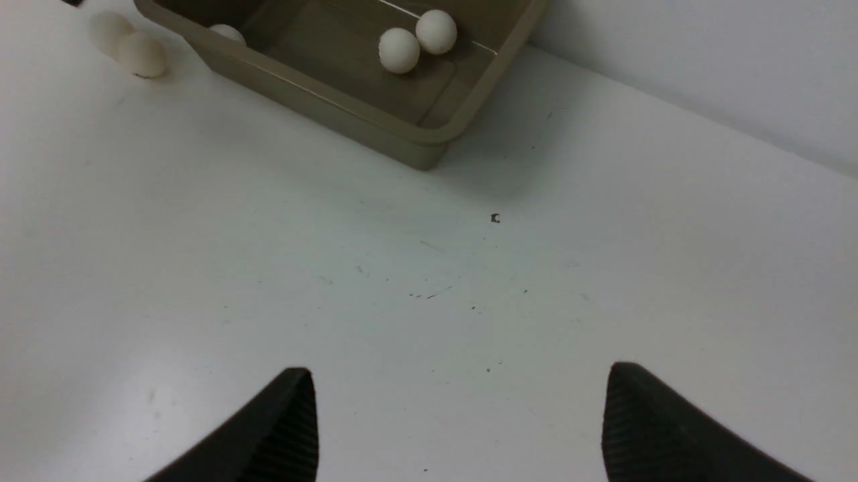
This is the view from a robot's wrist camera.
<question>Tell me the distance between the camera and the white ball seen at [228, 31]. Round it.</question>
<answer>22 in</answer>
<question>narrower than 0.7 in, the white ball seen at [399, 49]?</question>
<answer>no</answer>
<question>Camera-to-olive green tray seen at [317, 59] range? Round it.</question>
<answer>23 in</answer>
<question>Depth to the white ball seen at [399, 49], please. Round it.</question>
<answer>22 in</answer>
